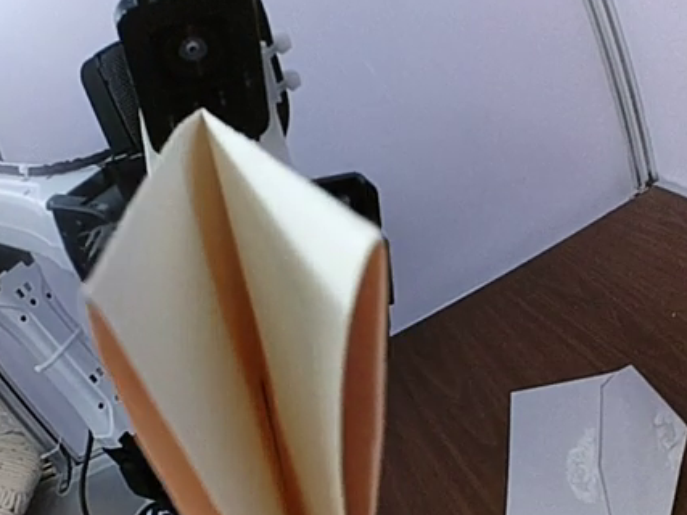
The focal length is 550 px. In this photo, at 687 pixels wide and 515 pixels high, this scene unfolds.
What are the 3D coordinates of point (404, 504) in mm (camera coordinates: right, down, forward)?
(59, 228, 470)

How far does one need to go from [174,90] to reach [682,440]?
430 mm

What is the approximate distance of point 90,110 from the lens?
1.900 ft

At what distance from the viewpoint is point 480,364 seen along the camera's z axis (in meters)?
0.591

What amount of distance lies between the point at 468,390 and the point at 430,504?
14.6cm

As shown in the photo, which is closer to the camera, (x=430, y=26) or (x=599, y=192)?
(x=430, y=26)

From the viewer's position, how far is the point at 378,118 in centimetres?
66.6

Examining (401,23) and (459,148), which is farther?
(459,148)

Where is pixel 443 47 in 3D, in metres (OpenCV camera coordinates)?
(0.129, -0.266, 0.653)

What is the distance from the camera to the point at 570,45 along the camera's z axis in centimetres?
69.3

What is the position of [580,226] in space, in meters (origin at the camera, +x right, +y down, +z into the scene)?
(0.342, -0.045, 0.739)

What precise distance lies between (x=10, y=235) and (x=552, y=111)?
68.4cm

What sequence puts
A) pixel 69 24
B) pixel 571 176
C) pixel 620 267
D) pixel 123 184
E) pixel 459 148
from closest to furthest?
pixel 123 184 < pixel 69 24 < pixel 620 267 < pixel 459 148 < pixel 571 176

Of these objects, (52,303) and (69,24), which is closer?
(52,303)

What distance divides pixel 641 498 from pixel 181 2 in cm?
44.3

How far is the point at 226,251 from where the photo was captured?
62 mm

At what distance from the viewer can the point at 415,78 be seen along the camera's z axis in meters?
0.659

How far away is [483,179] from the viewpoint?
28.72 inches

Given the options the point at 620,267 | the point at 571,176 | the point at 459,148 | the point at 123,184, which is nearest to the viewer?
the point at 123,184

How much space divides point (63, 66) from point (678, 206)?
809 millimetres

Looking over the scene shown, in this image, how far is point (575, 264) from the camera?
66.4cm

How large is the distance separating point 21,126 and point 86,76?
42.4 cm

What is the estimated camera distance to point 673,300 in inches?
20.71
